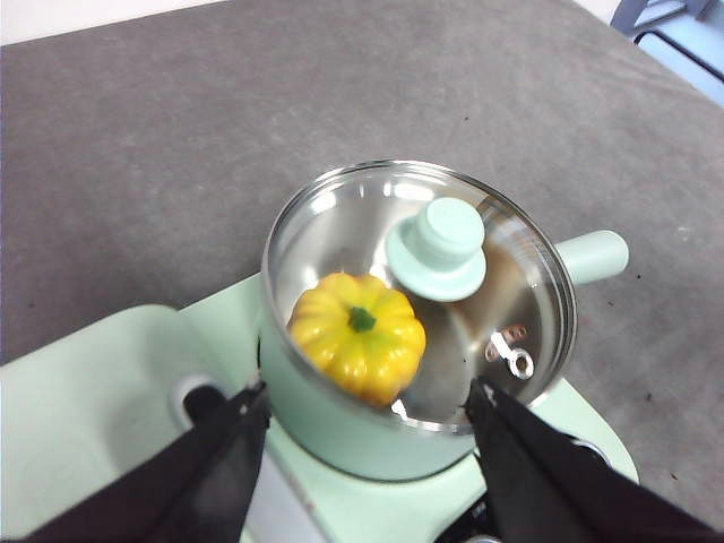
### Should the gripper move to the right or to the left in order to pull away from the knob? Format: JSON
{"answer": "left"}

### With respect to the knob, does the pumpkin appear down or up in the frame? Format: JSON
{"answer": "down"}

